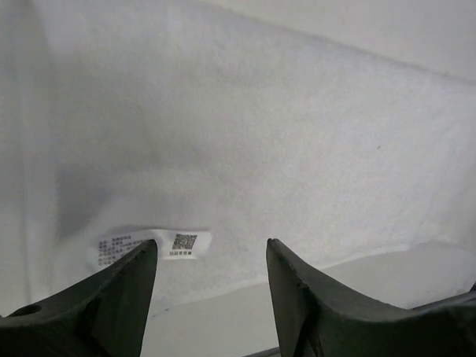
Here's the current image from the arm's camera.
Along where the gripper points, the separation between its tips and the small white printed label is 39 millimeters.
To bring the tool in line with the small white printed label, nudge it left.
